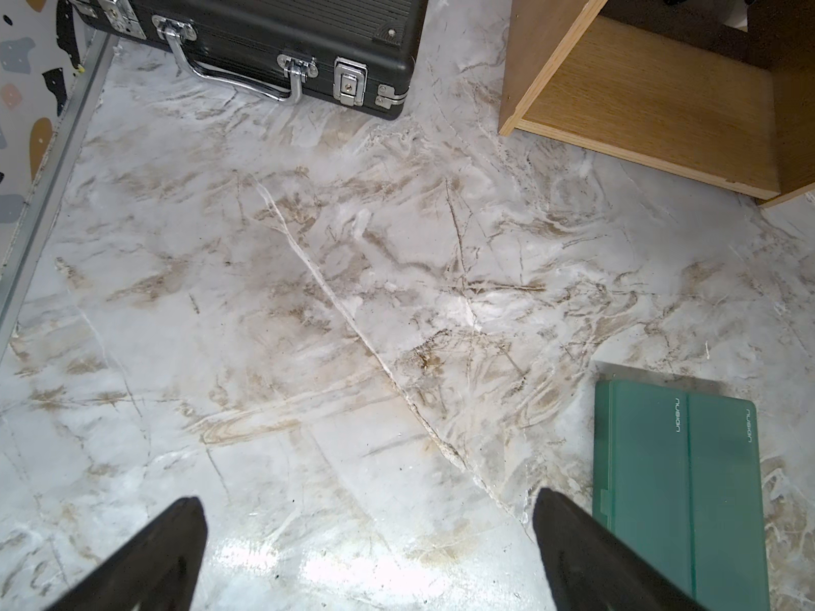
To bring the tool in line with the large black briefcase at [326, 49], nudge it left.
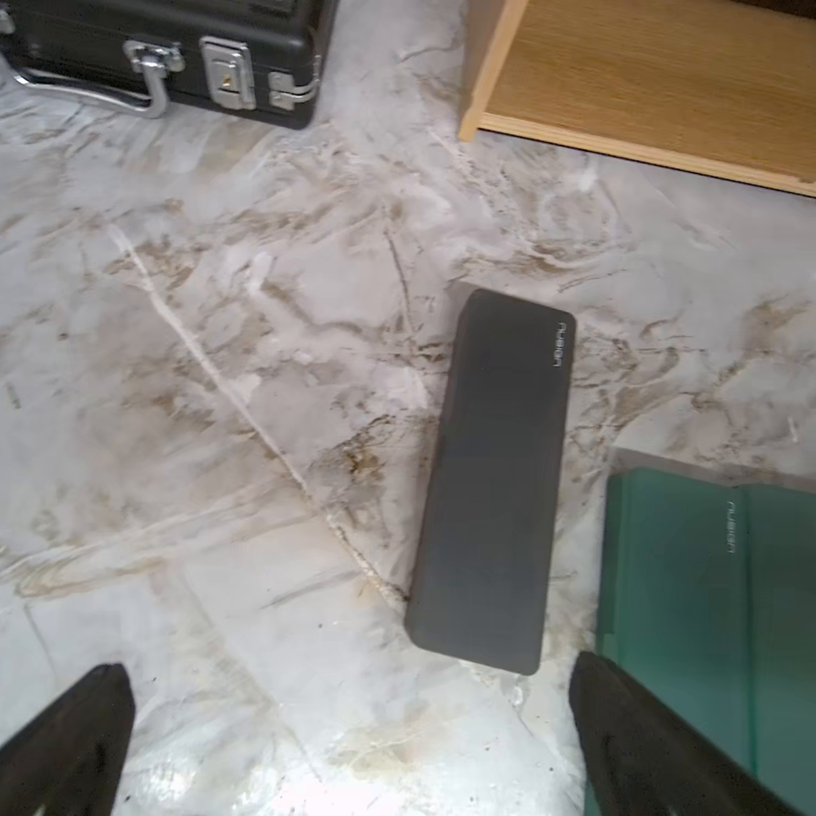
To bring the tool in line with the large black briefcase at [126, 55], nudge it left.
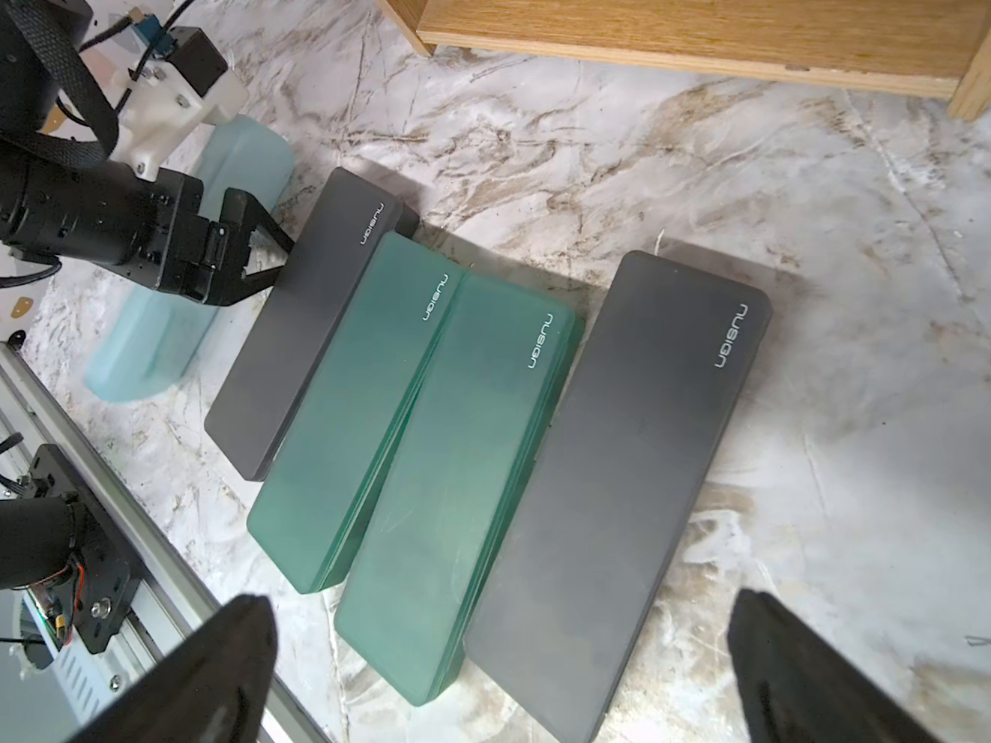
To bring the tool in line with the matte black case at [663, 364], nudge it right.
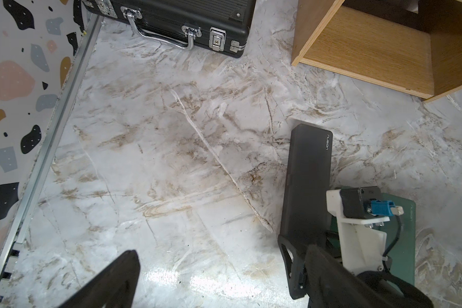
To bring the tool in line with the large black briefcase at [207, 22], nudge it left.
